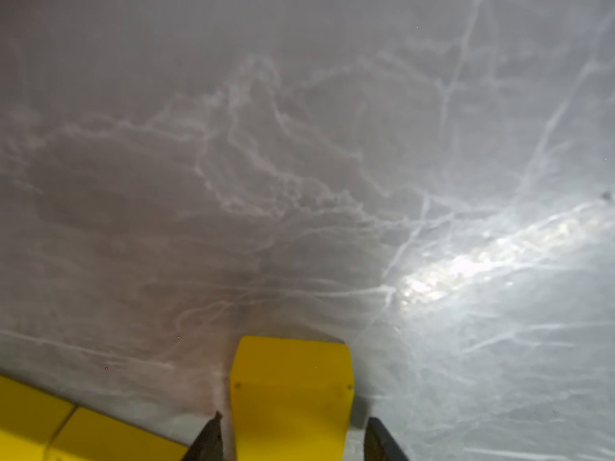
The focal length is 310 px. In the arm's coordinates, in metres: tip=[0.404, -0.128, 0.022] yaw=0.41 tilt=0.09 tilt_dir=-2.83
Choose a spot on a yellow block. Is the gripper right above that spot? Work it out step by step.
Yellow block: at (292, 433)
Spot straight below the gripper: (295, 435)
Error right in the picture ≈ 0.000 m
Error up in the picture ≈ 0.012 m
Picture right, in the arm's axes = (cos(yaw), sin(yaw)) = (cos(0.41), sin(0.41)) = (0.917, 0.399)
Picture up, in the arm's axes = (-sin(yaw), cos(yaw)) = (-0.399, 0.917)
Move = error right · picture right + error up · picture up = 0.000 · (0.917, 0.399) + 0.012 · (-0.399, 0.917) = (-0.005, 0.011) m
Target = tip + move = (0.404, -0.128) + (-0.005, 0.011) = (0.399, -0.117) m
Distance to move = √((-0.005)² + 0.011²) = 0.012 m
Lined up (within 0.02 m)? 0.012 < 0.02, so yes
